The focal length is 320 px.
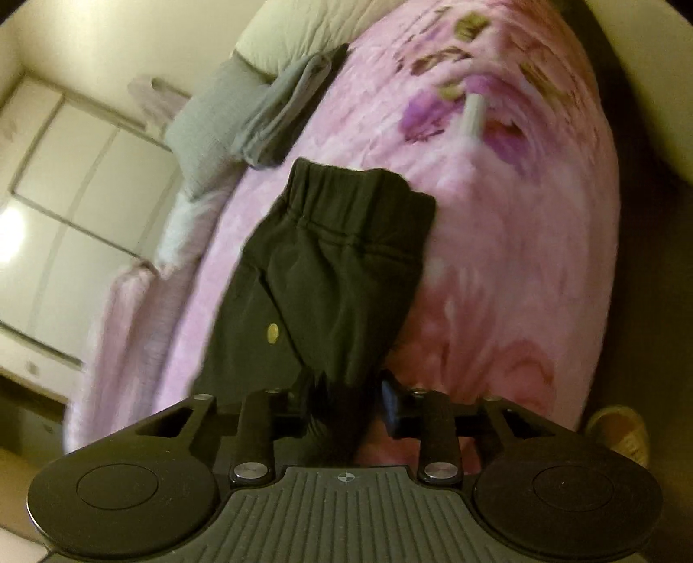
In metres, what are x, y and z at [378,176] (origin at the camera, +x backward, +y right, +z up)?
(-0.174, 0.018, 0.072)

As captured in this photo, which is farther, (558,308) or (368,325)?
(558,308)

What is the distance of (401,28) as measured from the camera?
0.383 m

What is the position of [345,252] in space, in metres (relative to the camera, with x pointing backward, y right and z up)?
(-0.181, -0.001, 0.027)

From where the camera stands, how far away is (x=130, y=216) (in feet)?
6.237

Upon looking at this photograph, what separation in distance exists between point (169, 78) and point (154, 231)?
1155mm

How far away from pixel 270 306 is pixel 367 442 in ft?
0.346

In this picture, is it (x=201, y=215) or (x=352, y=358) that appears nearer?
(x=352, y=358)

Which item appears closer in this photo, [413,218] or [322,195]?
[413,218]

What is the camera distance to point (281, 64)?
0.752m

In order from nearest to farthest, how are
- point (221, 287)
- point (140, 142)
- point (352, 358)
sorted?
point (352, 358) < point (221, 287) < point (140, 142)

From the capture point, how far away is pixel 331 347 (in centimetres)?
14.7

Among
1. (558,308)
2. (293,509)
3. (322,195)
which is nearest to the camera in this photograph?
(293,509)

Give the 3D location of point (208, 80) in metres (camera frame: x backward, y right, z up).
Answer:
(-0.805, -0.461, 0.732)

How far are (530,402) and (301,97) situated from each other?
25.85 inches

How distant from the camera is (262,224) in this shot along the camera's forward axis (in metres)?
0.239

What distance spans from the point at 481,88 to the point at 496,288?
6.54 inches

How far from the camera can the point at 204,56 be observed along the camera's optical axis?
1013 millimetres

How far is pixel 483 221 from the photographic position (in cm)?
19.1

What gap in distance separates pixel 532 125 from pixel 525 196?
82 mm

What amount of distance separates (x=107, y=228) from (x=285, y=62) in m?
1.901

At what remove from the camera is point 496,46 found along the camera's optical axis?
0.673 feet

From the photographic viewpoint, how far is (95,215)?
1740 mm
